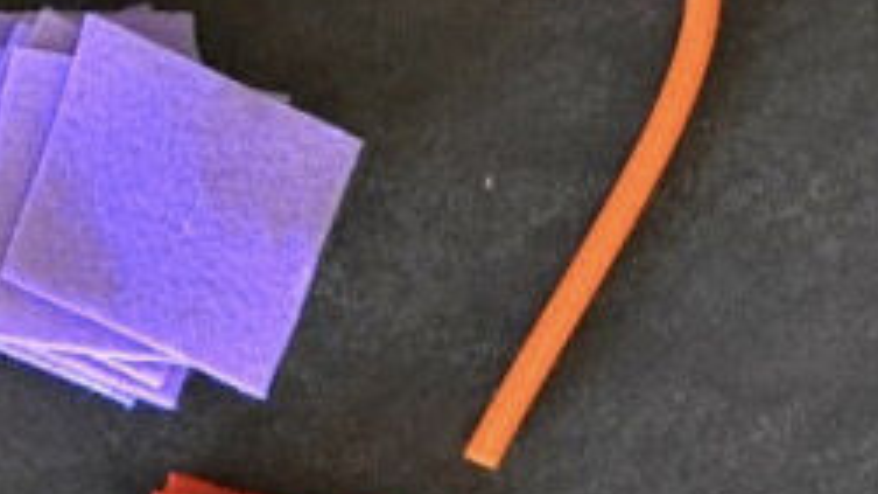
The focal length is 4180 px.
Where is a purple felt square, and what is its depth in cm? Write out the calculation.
Position in the image: (180, 208)
Edges: (68, 82), (292, 338)
Apparent size = sqrt((292 - 68)^2 + (338 - 82)^2) = 340 px
Physical size: about 5.5 cm
Distance from the camera = focal length * physical size / apparent size = 4180 * 5.5 / 340 = 67.6 cm
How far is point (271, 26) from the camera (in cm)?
68.9
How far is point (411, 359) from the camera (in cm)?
68.7
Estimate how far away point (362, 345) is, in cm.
68.7
